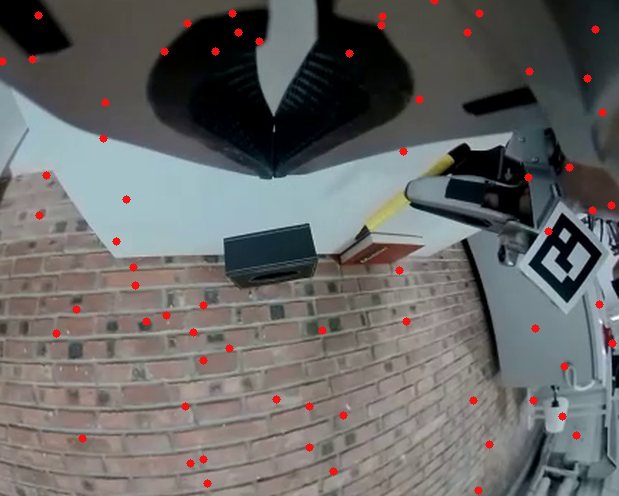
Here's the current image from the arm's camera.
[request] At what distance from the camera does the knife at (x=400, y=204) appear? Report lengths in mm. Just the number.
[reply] 236
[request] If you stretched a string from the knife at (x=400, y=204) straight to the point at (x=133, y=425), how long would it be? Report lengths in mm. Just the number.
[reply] 657
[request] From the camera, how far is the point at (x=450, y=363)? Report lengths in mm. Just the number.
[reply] 781
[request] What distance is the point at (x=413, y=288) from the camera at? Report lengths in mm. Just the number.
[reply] 848
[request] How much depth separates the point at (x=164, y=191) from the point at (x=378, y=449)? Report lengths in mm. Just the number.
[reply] 205
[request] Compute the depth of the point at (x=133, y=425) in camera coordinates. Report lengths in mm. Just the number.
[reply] 285
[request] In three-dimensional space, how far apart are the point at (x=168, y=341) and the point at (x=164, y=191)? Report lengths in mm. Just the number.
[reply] 352
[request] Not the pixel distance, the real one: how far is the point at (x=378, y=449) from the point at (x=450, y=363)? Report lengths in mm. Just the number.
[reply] 487
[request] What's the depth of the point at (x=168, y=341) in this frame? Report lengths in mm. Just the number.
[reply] 411
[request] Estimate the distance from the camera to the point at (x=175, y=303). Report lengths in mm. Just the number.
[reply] 459
